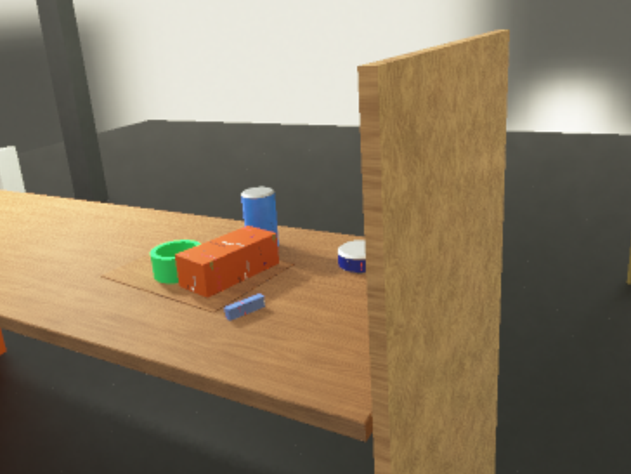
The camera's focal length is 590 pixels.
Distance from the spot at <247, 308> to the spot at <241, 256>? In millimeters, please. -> 132
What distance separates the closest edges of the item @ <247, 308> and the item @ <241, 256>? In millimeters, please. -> 81
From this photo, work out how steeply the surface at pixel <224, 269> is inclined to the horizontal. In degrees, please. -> 90
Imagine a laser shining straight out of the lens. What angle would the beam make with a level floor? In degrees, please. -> 21
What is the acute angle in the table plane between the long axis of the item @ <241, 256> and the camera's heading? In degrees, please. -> 43
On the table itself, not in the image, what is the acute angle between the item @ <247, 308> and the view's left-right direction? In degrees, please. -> 38
